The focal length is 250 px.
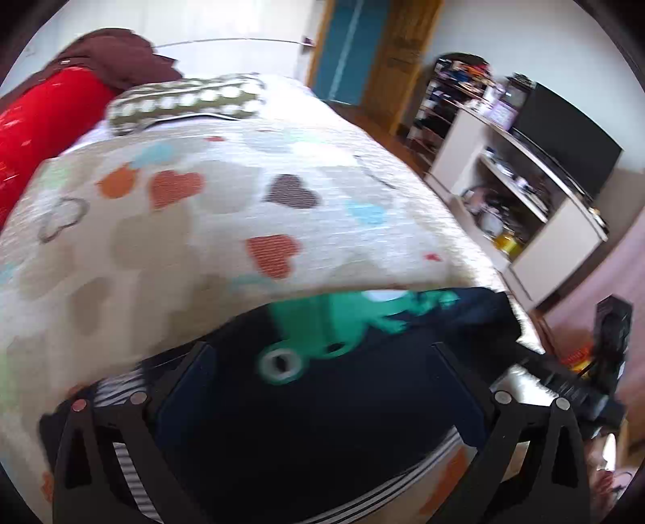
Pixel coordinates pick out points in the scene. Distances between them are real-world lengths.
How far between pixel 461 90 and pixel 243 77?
1.787 meters

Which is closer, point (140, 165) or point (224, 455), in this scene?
point (224, 455)

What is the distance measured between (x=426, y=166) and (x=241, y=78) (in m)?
1.858

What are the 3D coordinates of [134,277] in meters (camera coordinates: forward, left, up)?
(0.201, 0.189, -0.006)

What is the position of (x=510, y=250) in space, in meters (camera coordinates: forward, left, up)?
(1.135, -1.111, 0.121)

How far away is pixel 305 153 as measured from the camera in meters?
0.409

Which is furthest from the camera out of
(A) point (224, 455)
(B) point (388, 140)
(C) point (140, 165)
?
(B) point (388, 140)

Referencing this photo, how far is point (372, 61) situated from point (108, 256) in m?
3.427

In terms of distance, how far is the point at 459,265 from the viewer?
12.33 inches

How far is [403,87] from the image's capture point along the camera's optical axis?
1857 mm

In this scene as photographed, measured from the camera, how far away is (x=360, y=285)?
0.254 meters

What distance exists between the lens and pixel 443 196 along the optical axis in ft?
5.044

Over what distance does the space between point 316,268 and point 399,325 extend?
0.333 feet

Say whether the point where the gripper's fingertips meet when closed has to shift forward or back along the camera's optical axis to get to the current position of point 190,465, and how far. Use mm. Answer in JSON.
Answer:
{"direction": "back", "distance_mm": 22}

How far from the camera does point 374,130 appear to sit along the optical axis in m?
2.207

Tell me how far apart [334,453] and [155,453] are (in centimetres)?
13.5

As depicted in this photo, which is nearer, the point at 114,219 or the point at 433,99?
the point at 114,219

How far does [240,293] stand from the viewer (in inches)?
8.75

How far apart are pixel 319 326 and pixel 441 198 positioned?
169.5 cm

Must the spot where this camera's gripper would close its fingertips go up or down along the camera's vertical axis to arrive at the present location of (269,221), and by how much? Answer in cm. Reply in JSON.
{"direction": "up", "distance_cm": 9.4}

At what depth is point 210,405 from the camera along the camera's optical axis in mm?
139

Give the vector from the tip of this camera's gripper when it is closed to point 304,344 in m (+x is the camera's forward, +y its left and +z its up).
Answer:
(0.057, 0.013, -0.022)

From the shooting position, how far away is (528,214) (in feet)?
3.605

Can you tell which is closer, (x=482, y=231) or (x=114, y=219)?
(x=114, y=219)

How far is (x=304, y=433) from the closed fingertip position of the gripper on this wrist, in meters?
0.079

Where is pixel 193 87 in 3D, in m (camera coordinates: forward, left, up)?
(0.401, 0.295, 0.426)

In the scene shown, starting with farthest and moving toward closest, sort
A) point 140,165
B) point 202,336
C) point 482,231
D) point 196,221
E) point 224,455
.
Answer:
1. point 482,231
2. point 140,165
3. point 196,221
4. point 202,336
5. point 224,455
